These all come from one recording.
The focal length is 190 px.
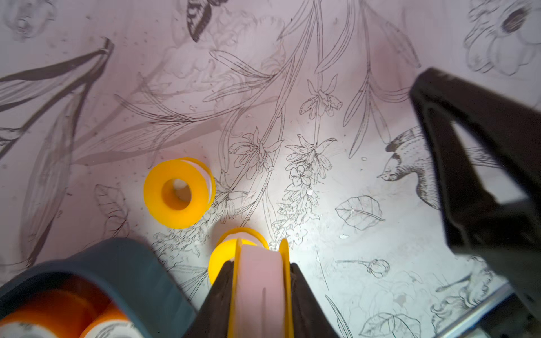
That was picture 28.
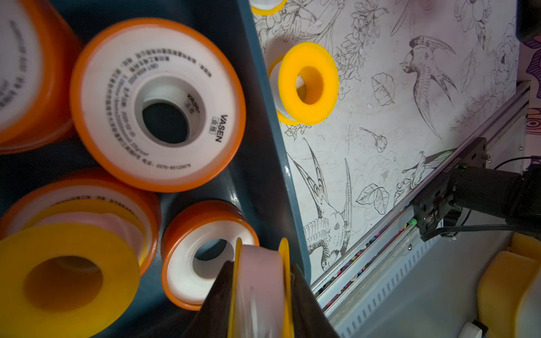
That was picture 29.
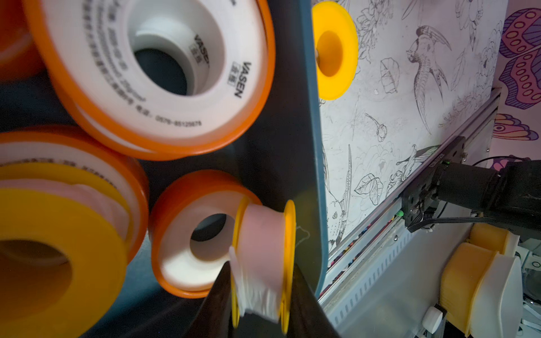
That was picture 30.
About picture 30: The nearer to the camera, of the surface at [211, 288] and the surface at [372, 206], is the surface at [211, 288].
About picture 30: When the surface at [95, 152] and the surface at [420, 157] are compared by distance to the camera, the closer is the surface at [95, 152].
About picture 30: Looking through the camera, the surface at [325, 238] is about 0.104 m away.
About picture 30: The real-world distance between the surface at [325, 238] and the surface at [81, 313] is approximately 0.107 m.
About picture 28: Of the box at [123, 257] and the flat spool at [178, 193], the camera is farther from the flat spool.
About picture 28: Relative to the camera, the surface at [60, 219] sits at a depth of 0.195 m.
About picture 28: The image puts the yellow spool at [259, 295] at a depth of 0.073 m.
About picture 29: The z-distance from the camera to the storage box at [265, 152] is 0.109 m.
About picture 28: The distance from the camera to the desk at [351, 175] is 0.186 m.
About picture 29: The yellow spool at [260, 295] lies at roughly 0.070 m from the camera.
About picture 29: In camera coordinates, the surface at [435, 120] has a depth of 0.273 m.
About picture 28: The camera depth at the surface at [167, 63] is 0.176 m.
